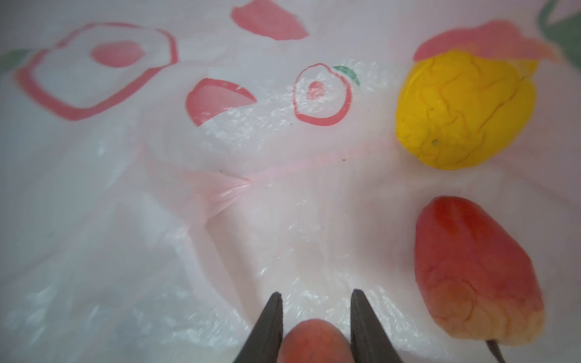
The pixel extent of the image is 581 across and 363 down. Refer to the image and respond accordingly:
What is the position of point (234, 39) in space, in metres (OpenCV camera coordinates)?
(-0.076, -0.147, 0.214)

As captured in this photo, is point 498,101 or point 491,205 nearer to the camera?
point 498,101

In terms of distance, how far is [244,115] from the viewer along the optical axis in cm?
19.0

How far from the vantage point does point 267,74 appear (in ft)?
0.621

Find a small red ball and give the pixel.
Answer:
(314,339)

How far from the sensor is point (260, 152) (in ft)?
0.600

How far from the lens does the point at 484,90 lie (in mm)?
100

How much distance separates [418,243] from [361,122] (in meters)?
0.090

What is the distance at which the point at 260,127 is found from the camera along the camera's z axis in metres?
0.184

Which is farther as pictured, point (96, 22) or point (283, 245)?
point (96, 22)

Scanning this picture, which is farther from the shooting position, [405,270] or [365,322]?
[405,270]

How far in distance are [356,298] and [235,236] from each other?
125 millimetres

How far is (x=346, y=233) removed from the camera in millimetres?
152

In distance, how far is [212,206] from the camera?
187 mm

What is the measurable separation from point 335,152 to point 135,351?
0.845 feet

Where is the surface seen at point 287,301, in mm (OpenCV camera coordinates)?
(-15, 82, 155)

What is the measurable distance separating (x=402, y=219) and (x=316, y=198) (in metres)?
0.063

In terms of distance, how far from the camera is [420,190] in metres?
0.141
